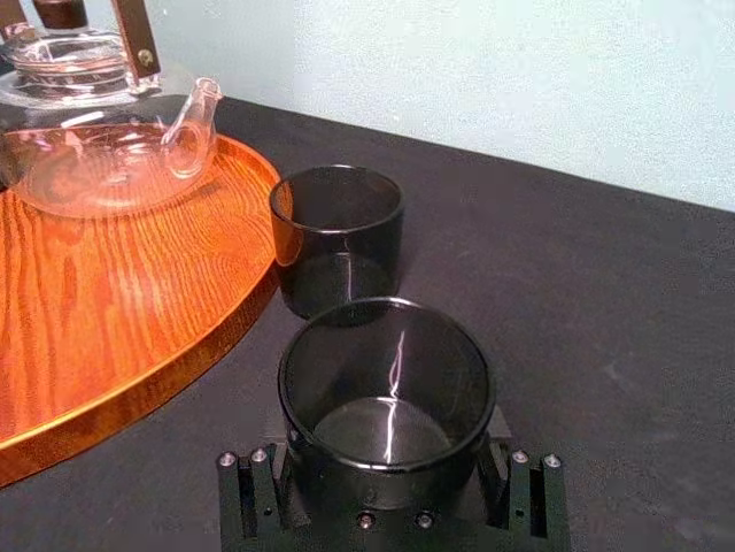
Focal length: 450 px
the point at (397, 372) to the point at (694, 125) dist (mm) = 297
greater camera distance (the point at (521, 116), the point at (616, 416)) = point at (521, 116)
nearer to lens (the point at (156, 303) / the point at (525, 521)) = point at (525, 521)
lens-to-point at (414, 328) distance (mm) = 179
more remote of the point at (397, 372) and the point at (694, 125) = point at (694, 125)
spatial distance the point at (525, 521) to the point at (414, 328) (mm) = 75
